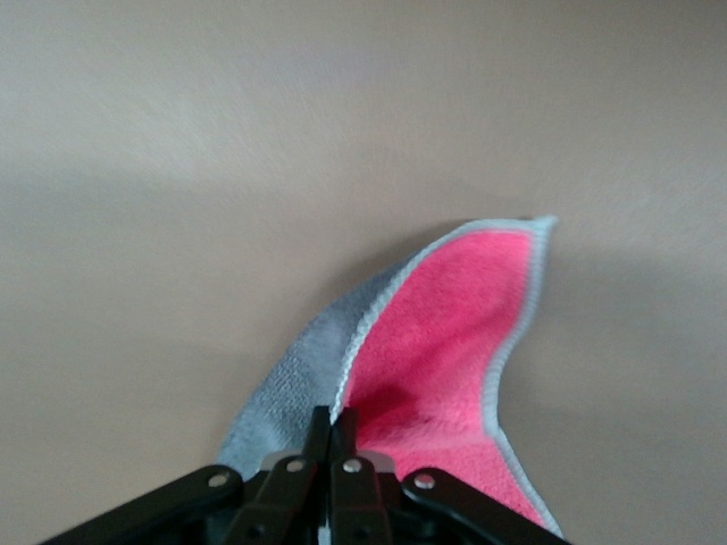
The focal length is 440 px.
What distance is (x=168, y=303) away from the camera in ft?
0.666

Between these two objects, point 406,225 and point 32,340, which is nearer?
point 406,225

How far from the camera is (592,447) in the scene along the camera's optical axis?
197 millimetres

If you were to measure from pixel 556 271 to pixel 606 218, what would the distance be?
3.0 cm

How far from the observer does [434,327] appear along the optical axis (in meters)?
0.182

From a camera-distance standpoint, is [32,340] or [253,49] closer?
[253,49]

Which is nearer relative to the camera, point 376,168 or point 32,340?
point 376,168

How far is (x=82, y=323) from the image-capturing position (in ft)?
0.681

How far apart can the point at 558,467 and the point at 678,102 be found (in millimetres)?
163

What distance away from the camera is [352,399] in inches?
6.77

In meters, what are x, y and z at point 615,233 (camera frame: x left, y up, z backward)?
(-0.105, 0.017, -0.183)

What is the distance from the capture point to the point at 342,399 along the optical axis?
0.498 feet

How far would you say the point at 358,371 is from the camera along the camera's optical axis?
0.561ft

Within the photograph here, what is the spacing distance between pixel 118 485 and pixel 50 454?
0.038 metres

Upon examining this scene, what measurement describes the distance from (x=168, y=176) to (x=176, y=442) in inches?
4.99

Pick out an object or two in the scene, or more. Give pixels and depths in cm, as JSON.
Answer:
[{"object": "towel", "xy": [444, 340], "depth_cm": 18.4}]

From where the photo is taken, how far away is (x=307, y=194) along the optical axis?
191 millimetres

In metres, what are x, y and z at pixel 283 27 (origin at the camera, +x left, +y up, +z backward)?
(0.035, 0.103, -0.182)
